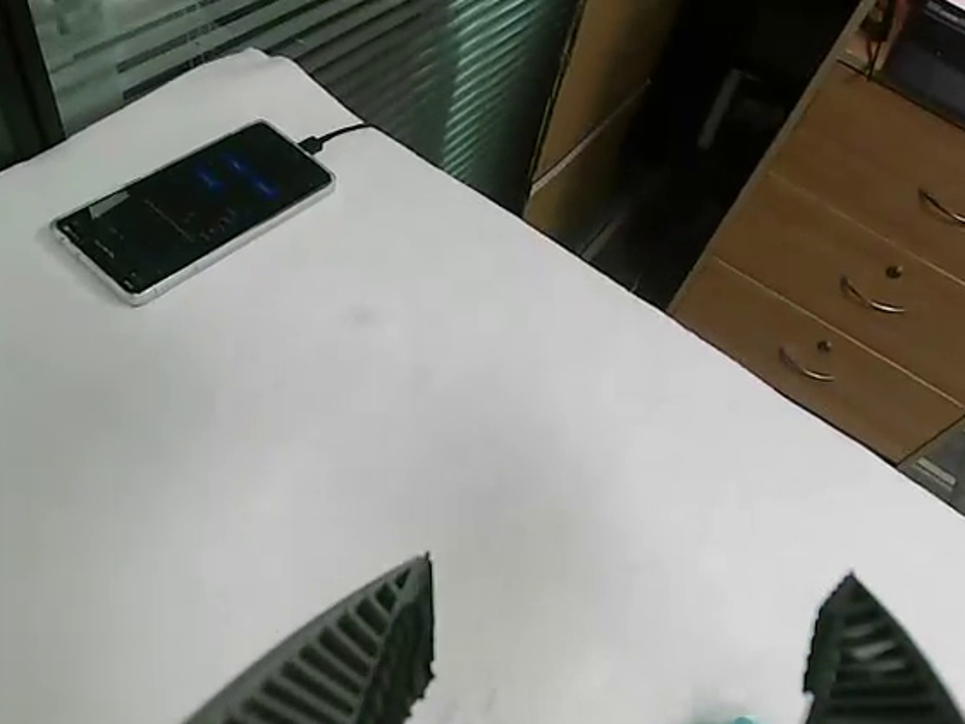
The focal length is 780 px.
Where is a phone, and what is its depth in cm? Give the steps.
Location: (198, 208)
Endpoints: (89, 265), (309, 155)
Size in pixels = sqrt((309 - 89)^2 + (265 - 155)^2) = 246 px
Physical size ≈ 13.8 cm
Depth = focal length * physical size / size in pixels = 780 * 13.8 / 246 = 43.8 cm
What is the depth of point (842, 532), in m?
0.446
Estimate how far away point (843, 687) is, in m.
0.092
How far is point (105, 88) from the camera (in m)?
0.449
